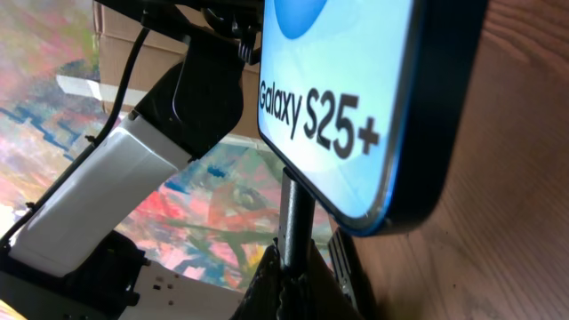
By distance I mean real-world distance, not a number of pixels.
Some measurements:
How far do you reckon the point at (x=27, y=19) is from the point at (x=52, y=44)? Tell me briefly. ~63 mm
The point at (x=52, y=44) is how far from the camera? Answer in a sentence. It's 694 mm away.
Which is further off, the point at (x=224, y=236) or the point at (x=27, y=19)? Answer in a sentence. The point at (x=224, y=236) is further.
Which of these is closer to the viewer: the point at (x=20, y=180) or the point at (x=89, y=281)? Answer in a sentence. The nearer one is the point at (x=89, y=281).
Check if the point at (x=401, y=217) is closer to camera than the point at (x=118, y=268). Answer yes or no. yes
